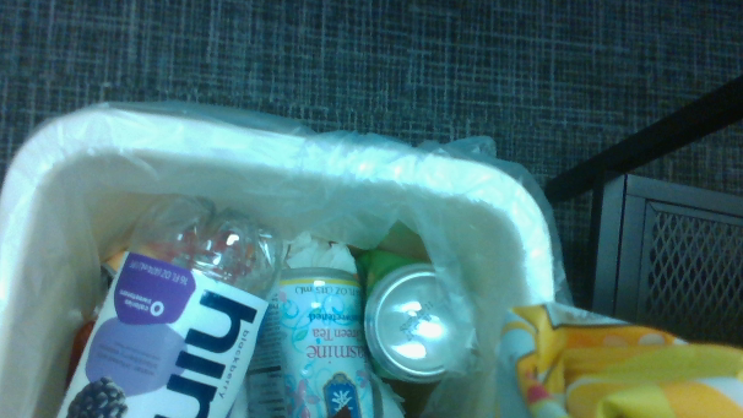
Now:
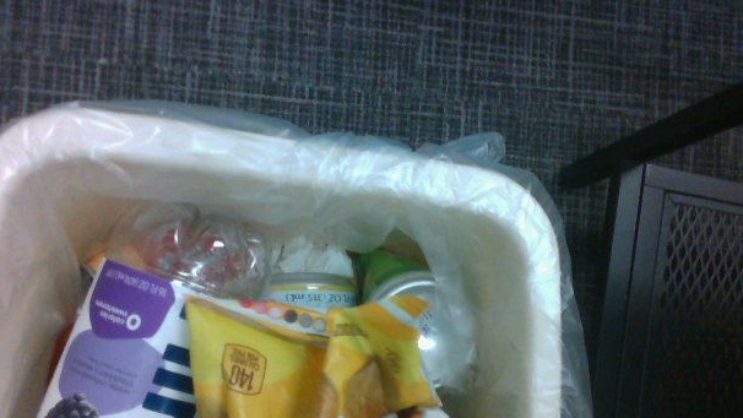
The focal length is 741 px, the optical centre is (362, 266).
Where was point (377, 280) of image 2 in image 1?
[379, 274]
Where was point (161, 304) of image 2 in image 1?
[183, 291]
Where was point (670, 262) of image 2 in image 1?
[653, 268]
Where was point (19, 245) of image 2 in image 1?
[50, 237]
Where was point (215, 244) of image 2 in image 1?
[230, 238]
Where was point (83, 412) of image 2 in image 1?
[111, 394]
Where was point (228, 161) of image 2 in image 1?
[246, 155]
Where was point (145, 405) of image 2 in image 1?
[169, 386]
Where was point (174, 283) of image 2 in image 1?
[194, 272]
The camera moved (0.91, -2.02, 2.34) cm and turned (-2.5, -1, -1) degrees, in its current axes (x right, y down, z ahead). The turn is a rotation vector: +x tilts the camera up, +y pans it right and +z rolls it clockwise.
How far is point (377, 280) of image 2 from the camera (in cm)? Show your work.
Same point in image 1: (379, 274)
Lens distortion: small
Corrected for the turn = (379, 274) rotated by (2.5, 1, 1) degrees = (392, 242)
Disparity in y = 242 - 280 = -38 px
Pixels from centre = 242 - 266 = -24 px
Depth = (focal length · move down - pixels from centre · move ahead) / disparity = (741 · (-2.02) - (-24) · 2.34) / (-38) = (-1496.82 - (-56.16)) / (-38) = -1440.66 / (-38) = 37.9 cm
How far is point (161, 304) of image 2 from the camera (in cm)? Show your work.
Same point in image 1: (183, 291)
Lens distortion: small
Corrected for the turn = (183, 291) rotated by (2.5, 1, 1) degrees = (197, 256)
Disparity in y = 256 - 304 = -48 px
Pixels from centre = 256 - 266 = -10 px
Depth = (focal length · move down - pixels from centre · move ahead) / disparity = (741 · (-2.02) - (-10) · 2.34) / (-48) = (-1496.82 - (-23.4)) / (-48) = -1473.42 / (-48) = 30.7 cm
